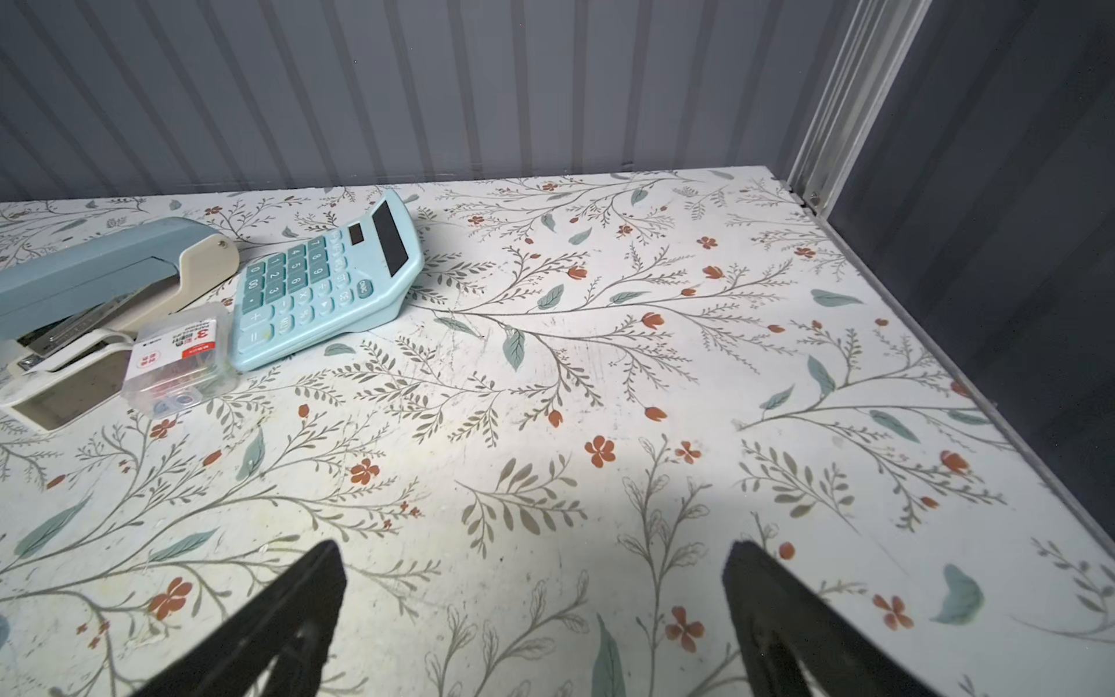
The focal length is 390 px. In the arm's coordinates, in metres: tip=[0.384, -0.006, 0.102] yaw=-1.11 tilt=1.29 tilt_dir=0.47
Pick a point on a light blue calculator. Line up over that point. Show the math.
Light blue calculator: pixel (331, 284)
Spot straight below the gripper: (548, 654)
Error right in the image ≈ -0.156 m
Error up in the image ≈ 0.200 m
Image right, in the arm's axes = (cos(yaw), sin(yaw)) = (cos(-1.11), sin(-1.11)) = (0.445, -0.896)
Image up, in the arm's axes = (-sin(yaw), cos(yaw)) = (0.896, 0.445)
Move = error right * image right + error up * image up = -0.156 * (0.445, -0.896) + 0.200 * (0.896, 0.445) = (0.110, 0.229) m
Target = tip + move = (0.384, -0.006) + (0.110, 0.229) = (0.494, 0.223) m
Distance to move = sqrt(0.110^2 + 0.229^2) = 0.254 m
Lined up already (within 0.02 m)? 0.254 >= 0.02, so no
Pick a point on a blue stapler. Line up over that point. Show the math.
Blue stapler: pixel (103, 284)
Spot straight below the gripper: (548, 654)
Error right in the image ≈ -0.308 m
Error up in the image ≈ 0.187 m
Image right, in the arm's axes = (cos(yaw), sin(yaw)) = (cos(-1.11), sin(-1.11)) = (0.445, -0.896)
Image up, in the arm's axes = (-sin(yaw), cos(yaw)) = (0.896, 0.445)
Move = error right * image right + error up * image up = -0.308 * (0.445, -0.896) + 0.187 * (0.896, 0.445) = (0.030, 0.359) m
Target = tip + move = (0.384, -0.006) + (0.030, 0.359) = (0.414, 0.353) m
Distance to move = sqrt(0.030^2 + 0.359^2) = 0.360 m
Lined up already (within 0.02 m)? 0.360 >= 0.02, so no
